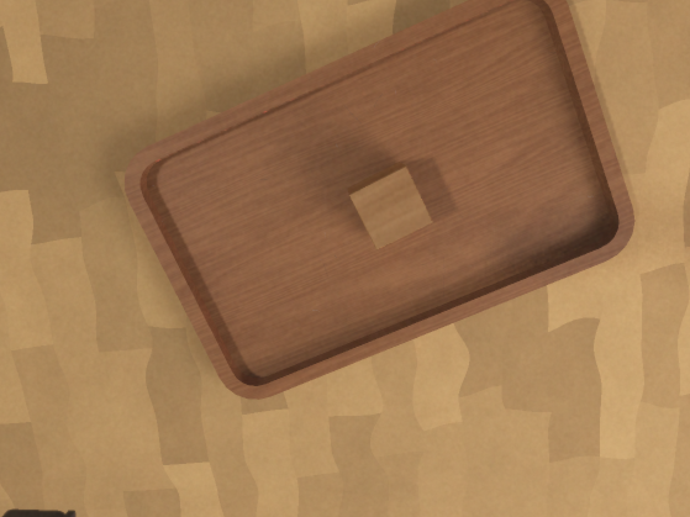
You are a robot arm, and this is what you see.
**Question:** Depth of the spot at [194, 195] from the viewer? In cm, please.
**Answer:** about 30.5 centimetres

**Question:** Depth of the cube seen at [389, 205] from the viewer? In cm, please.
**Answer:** about 27.9 centimetres

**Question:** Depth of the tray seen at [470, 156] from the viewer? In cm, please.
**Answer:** about 30.4 centimetres

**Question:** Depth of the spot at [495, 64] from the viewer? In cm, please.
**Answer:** about 29.5 centimetres

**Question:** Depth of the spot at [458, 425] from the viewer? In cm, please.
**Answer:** about 34.1 centimetres

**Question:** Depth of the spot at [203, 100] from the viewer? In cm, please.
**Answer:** about 29.8 centimetres

